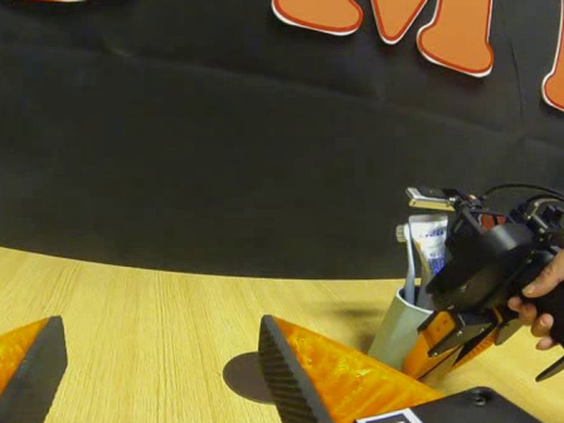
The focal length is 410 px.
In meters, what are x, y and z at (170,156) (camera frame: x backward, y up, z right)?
(-0.486, 0.078, -0.139)

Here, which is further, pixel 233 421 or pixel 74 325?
pixel 74 325

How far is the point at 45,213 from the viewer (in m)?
0.482

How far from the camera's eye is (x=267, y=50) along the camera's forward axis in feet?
1.471

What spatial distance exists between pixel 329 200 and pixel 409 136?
0.526 feet

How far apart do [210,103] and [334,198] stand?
23.7cm

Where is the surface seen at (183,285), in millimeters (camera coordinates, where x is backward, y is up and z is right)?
(-570, -125, -139)

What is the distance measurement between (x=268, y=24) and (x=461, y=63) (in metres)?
0.306

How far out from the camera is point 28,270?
46.9 centimetres

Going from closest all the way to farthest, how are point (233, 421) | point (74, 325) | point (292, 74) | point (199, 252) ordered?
point (233, 421)
point (74, 325)
point (292, 74)
point (199, 252)

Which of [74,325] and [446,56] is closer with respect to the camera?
[74,325]

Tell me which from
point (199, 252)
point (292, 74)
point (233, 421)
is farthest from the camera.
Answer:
point (199, 252)

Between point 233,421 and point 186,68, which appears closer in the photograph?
point 233,421

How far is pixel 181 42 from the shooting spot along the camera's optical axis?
1.364 ft

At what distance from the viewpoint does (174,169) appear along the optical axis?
1.626 ft

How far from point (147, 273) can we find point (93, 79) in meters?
0.326

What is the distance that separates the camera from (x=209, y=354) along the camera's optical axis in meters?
0.424

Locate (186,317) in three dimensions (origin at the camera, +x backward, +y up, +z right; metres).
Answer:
(-0.490, -0.156, -0.113)

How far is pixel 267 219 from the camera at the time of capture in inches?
22.65

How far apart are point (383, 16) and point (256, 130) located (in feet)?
0.797

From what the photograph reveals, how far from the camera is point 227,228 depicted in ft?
1.857

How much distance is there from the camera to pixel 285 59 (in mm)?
460

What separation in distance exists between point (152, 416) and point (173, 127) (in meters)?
0.367
